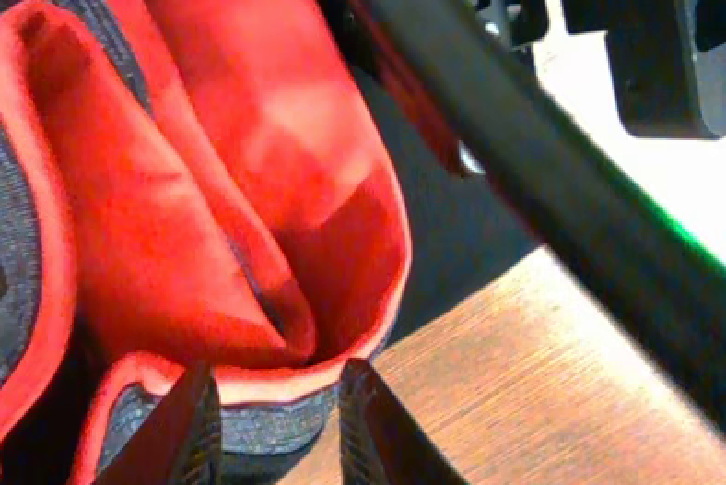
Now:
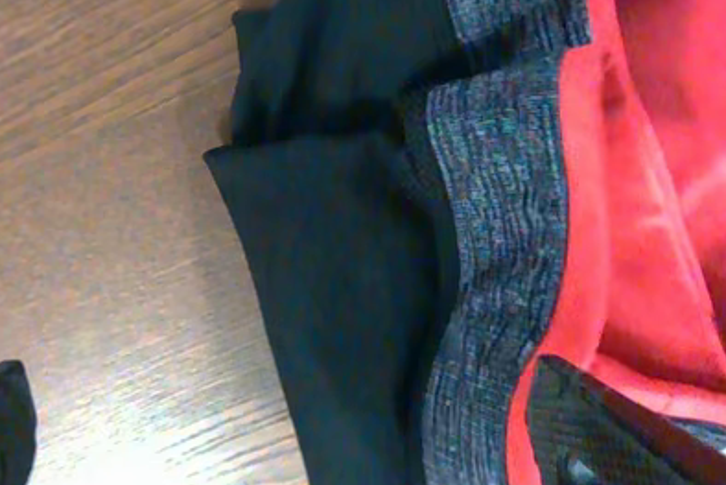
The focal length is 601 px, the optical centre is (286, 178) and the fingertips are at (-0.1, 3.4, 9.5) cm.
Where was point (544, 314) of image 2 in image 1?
[23, 329]
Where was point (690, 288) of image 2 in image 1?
[223, 258]
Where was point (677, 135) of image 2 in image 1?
[230, 86]
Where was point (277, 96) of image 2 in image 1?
out of view
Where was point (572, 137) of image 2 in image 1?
[8, 117]
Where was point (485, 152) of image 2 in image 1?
out of view
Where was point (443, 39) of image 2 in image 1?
out of view
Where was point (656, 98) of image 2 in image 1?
[199, 49]
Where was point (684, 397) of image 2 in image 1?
[229, 382]
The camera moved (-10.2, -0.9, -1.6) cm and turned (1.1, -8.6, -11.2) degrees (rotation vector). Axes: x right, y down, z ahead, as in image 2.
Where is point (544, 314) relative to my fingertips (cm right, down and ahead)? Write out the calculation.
In image 1: (23, 329)
Lens distortion: small
With the camera's turn undone = (23, 329) rotated by (-1.1, 8.6, 11.2) degrees = (100, 290)
Parallax in x = 100 − 544 = -444 px
Pixels from centre = 100 − 286 = -186 px
Depth = (focal length × move right − pixels from centre × move ahead) ÷ parallax = (601 × (-10.2) − (-186) × (-1.6)) ÷ (-444) = (-6130.2 − 297.6) ÷ (-444) = -6427.8 ÷ (-444) = 14.5 cm
Right of the camera = (x − centre x) × depth ÷ focal length = (544 − 286) × 14.5 ÷ 601 = 6.2 cm
Down from the camera = (y − centre y) × depth ÷ focal length = (314 − 178) × 14.5 ÷ 601 = 3.3 cm
From the fingertips = (right, down, depth) − fingertips = (6.2, 3.3, 14.5) − (-0.1, 3.4, 9.5) = (6.3, -0.1, 5.0) cm
If I closed now, would that point be between the fingertips? no
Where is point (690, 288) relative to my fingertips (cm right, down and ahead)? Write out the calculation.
In image 1: (223, 258)
Lens distortion: small
With the camera's turn undone = (223, 258) rotated by (-1.1, 8.6, 11.2) degrees = (297, 264)
Parallax in x = 297 − 690 = -393 px
Pixels from centre = 297 − 286 = 11 px
Depth = (focal length × move right − pixels from centre × move ahead) ÷ parallax = (601 × (-10.2) − 11 × (-1.6)) ÷ (-393) = (-6130.2 − (-17.6)) ÷ (-393) = -6112.6 ÷ (-393) = 15.6 cm
Right of the camera ≈ 10.7 cm
Down from the camera ≈ 2.9 cm
From the fingertips = (right, down, depth) − fingertips = (10.7, 2.9, 15.6) − (-0.1, 3.4, 9.5) = (10.8, -0.5, 6.1) cm
If I closed now, would that point be between the fingertips? no
